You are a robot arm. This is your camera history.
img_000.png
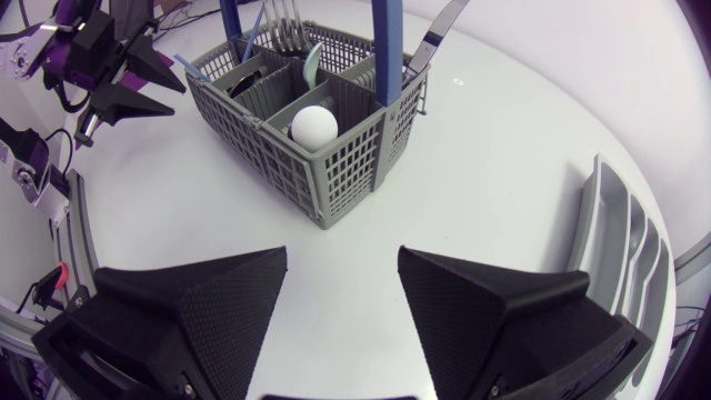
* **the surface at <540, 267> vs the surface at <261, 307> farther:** The surface at <540, 267>
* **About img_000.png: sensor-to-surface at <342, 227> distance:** 24.7 cm
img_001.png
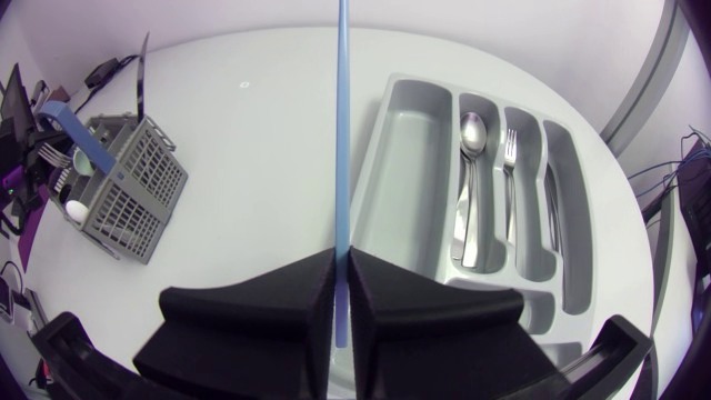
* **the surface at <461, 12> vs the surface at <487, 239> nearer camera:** The surface at <487, 239>
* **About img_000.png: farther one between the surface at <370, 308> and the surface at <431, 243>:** The surface at <431, 243>
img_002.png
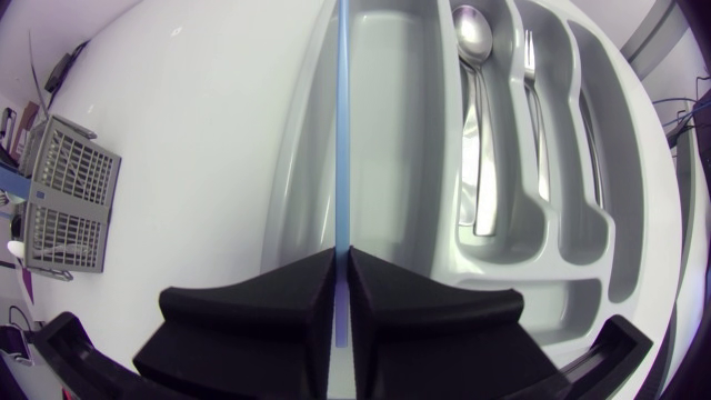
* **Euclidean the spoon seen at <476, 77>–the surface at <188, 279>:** 29.2 cm
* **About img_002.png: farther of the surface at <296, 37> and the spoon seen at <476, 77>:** The surface at <296, 37>
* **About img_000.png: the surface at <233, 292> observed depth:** 6.2 cm
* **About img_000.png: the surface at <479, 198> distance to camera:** 26.1 cm
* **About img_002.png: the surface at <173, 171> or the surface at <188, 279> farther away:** The surface at <173, 171>
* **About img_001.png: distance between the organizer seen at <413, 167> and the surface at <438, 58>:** 29.2 cm
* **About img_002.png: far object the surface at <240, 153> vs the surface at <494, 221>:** The surface at <240, 153>
